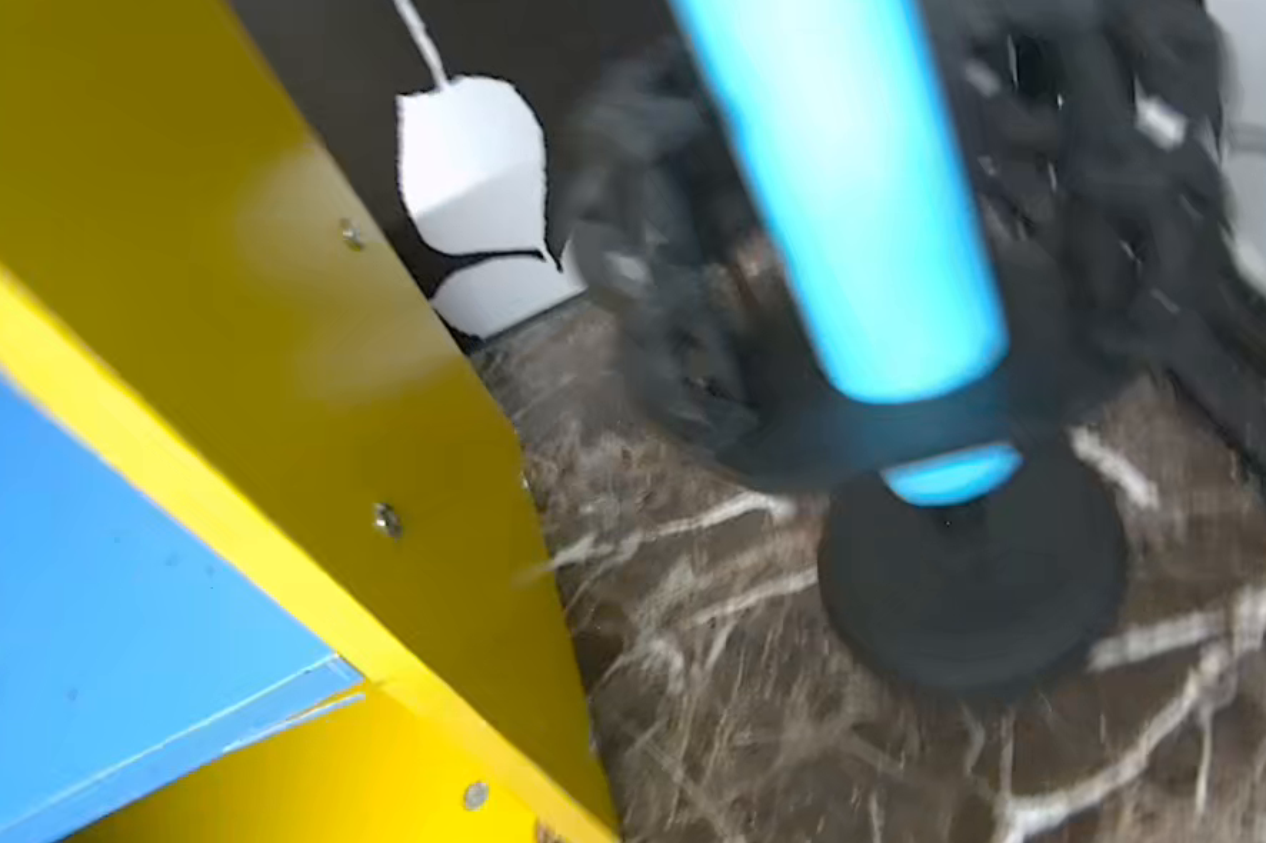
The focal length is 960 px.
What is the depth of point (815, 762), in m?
0.329
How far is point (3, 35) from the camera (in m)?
0.169
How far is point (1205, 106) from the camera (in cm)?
12.9
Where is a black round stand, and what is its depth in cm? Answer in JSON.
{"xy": [969, 597], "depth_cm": 33.2}
